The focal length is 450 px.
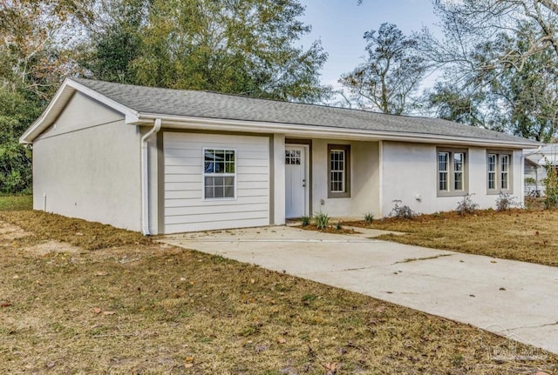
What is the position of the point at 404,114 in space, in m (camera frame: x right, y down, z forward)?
(8.75, -5.09, 31.14)

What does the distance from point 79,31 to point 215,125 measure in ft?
65.2

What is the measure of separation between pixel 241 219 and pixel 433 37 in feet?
19.8

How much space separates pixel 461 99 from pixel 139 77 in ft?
56.9

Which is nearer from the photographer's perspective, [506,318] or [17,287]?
[506,318]

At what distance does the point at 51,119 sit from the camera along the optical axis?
1373 cm

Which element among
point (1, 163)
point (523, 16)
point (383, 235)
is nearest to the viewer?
point (383, 235)

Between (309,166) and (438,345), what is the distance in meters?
9.33

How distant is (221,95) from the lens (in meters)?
13.8

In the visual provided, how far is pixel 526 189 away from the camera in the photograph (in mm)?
26859

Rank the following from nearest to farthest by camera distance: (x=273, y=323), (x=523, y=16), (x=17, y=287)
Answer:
(x=273, y=323) < (x=17, y=287) < (x=523, y=16)

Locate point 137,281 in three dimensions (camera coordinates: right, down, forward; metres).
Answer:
(-1.74, 1.15, 5.49)

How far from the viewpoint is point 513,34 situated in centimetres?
1141

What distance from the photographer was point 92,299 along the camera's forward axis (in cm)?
469

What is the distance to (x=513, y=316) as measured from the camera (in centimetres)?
405

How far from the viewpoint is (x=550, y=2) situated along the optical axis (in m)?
11.8

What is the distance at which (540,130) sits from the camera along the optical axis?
3039 cm

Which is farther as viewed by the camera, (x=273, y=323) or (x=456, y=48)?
(x=456, y=48)

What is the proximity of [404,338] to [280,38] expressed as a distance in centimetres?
2510

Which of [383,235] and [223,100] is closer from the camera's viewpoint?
[383,235]

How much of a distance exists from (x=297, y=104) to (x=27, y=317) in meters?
11.9

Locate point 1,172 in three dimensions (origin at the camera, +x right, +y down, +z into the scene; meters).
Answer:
(-12.87, -0.69, 20.78)

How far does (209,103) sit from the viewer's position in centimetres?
1125
